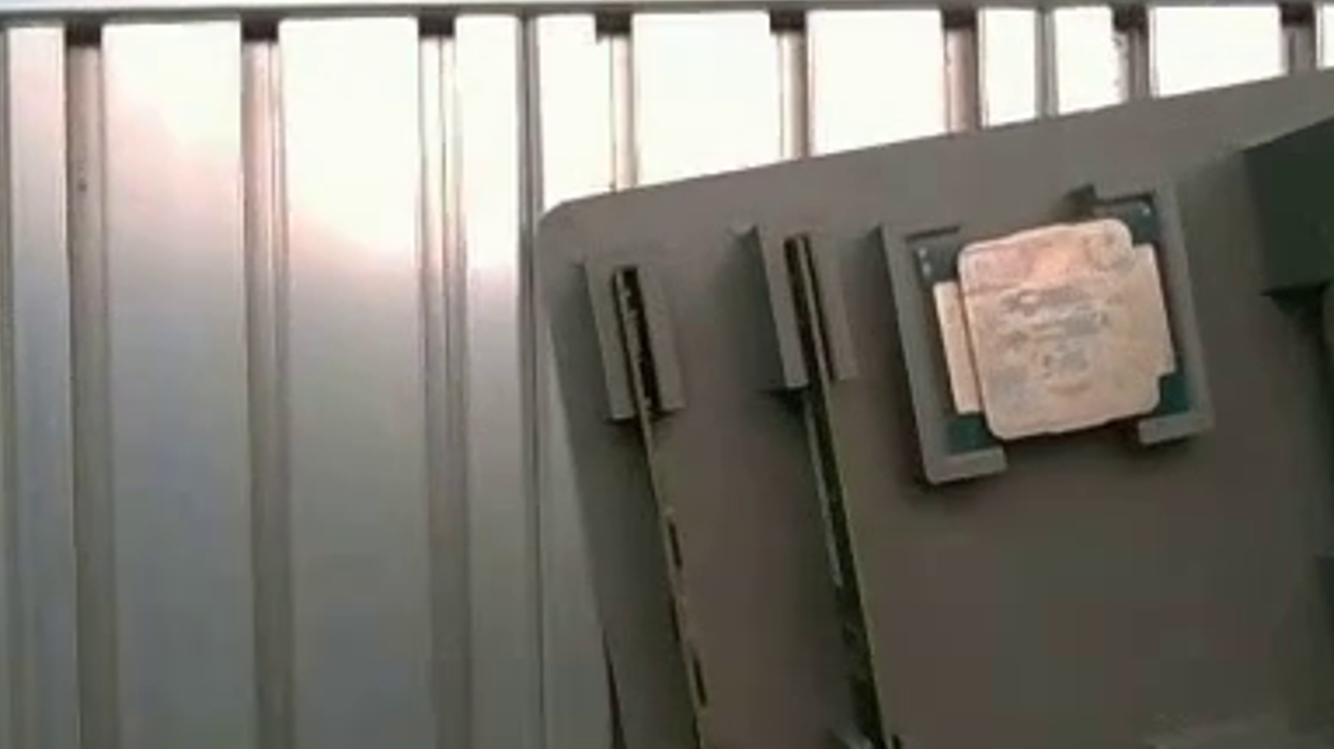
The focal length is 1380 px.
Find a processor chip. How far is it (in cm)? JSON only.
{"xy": [1071, 343], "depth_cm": 29.3}
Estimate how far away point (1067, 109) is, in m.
0.316
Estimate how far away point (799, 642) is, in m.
0.302
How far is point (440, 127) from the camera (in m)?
0.314
